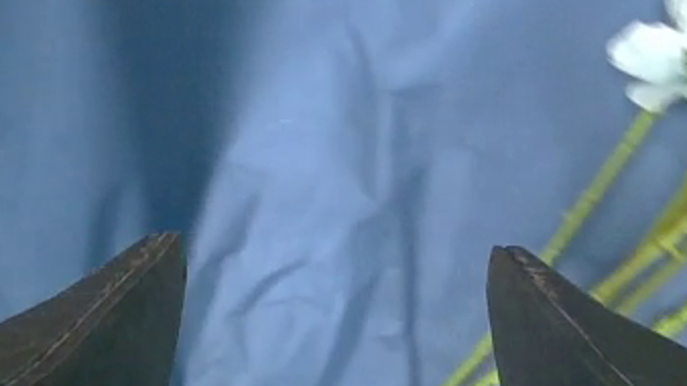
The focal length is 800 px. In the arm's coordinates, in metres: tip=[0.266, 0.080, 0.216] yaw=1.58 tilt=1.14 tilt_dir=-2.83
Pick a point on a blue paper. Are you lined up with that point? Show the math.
Blue paper: pixel (295, 31)
Spot straight below the gripper: (606, 289)
Gap right in the picture ≈ -0.126 m
Gap up in the picture ≈ 0.117 m
Picture right, in the arm's axes = (cos(yaw), sin(yaw)) = (cos(1.58), sin(1.58)) = (-0.009, 1.000)
Picture up, in the arm's axes = (-sin(yaw), cos(yaw)) = (-1.000, -0.009)
Move = gap right × picture right + gap up × picture up = -0.126 × (-0.009, 1.000) + 0.117 × (-1.000, -0.009) = (-0.116, -0.127) m
New position = tip + move = (0.266, 0.080) + (-0.116, -0.127) = (0.150, -0.047) m
Distance to move = √((-0.116)² + (-0.127)²) = 0.172 m
Lined up (within 0.02 m)? 0.172 ≥ 0.02, so no
